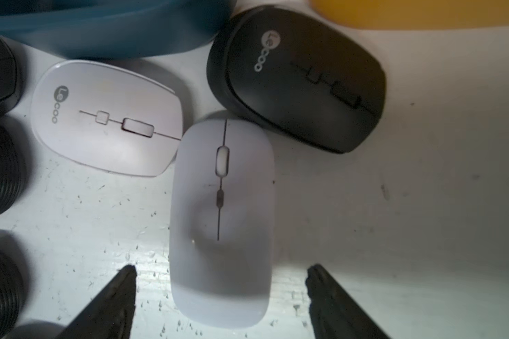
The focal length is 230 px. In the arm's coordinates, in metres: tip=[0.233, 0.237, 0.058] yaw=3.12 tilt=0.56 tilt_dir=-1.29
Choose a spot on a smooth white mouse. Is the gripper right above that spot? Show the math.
Smooth white mouse: at (223, 195)
Going straight down, the gripper lands at: (231, 254)
Error right in the image ≈ -0.005 m
Error up in the image ≈ 0.028 m
Image right, in the arm's axes = (cos(yaw), sin(yaw)) = (cos(3.12), sin(3.12)) = (-1.000, 0.022)
Image up, in the arm's axes = (-sin(yaw), cos(yaw)) = (-0.022, -1.000)
Move = error right × image right + error up × image up = -0.005 × (-1.000, 0.022) + 0.028 × (-0.022, -1.000) = (0.004, -0.028) m
Target = tip + move = (0.233, 0.237) + (0.004, -0.028) = (0.237, 0.209) m
Length of the move = √(0.004² + (-0.028)²) = 0.028 m
Lined up (within 0.02 m)? 0.028 ≥ 0.02, so no
